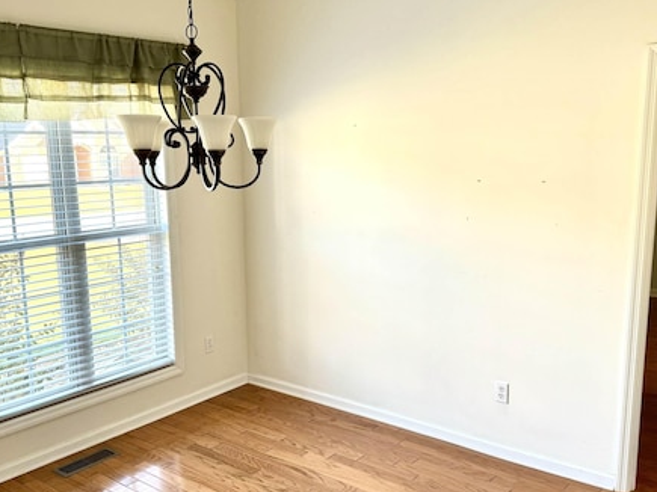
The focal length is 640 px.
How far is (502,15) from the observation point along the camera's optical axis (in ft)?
10.4

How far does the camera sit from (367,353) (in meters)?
3.92

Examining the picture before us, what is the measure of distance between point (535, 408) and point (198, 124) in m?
2.28

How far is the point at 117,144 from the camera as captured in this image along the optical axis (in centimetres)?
357

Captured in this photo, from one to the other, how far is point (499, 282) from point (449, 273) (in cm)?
28

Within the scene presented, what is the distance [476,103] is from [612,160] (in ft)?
2.38

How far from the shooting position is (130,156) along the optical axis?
3.67m

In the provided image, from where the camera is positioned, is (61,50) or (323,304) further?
(323,304)

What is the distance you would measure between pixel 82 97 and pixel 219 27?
1.14 metres

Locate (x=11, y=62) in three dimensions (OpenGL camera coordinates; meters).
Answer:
(-1.47, 0.85, -2.98)

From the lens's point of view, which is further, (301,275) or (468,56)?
(301,275)

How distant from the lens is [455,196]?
344 centimetres

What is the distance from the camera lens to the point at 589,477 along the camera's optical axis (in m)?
3.18

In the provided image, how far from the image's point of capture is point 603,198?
2999mm

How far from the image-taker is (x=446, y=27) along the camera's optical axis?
3.35 metres

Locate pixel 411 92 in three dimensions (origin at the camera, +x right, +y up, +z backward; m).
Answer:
(0.45, 0.83, -3.51)

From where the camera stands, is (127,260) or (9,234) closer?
(9,234)

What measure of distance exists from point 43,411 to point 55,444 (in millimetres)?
220

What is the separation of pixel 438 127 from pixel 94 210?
1.91 meters

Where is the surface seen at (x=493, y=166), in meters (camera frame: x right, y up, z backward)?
(0.84, 0.40, -3.30)

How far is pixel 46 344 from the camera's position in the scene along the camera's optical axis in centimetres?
334
